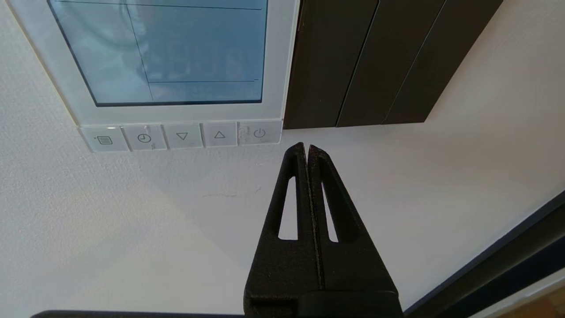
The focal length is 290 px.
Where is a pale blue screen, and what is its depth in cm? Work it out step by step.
Position in the image: (168, 57)
Opposite edges: (72, 53), (264, 53)
Size in the image = 264 − 72 = 192 px
True size ≈ 6.1 cm
Depth = focal length × true size ÷ size in the image = 290 × 6.1 ÷ 192 = 9.2 cm
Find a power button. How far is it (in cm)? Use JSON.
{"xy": [260, 133], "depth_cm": 12.8}
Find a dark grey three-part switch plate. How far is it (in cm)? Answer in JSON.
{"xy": [375, 57], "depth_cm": 11.7}
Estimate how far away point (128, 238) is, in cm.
19.9
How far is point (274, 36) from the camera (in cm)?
9.8
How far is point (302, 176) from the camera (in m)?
0.107
